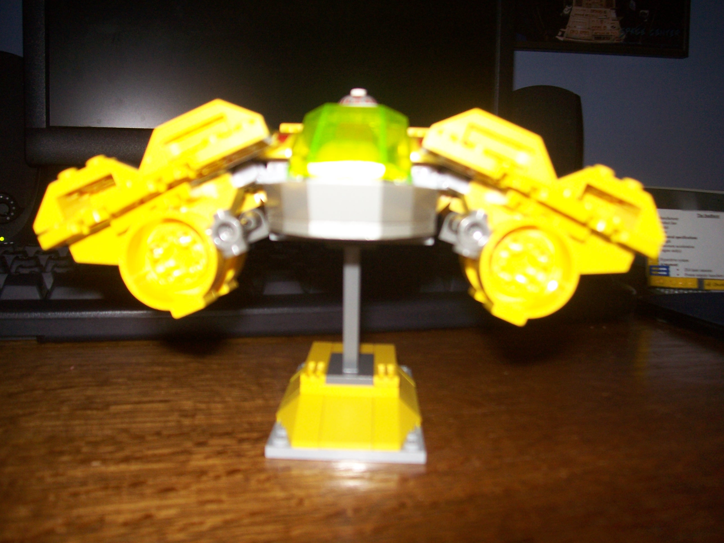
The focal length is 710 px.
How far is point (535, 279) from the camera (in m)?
0.193
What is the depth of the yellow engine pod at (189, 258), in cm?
20.7
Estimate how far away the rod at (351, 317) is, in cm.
23.8
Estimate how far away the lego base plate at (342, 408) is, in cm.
25.8
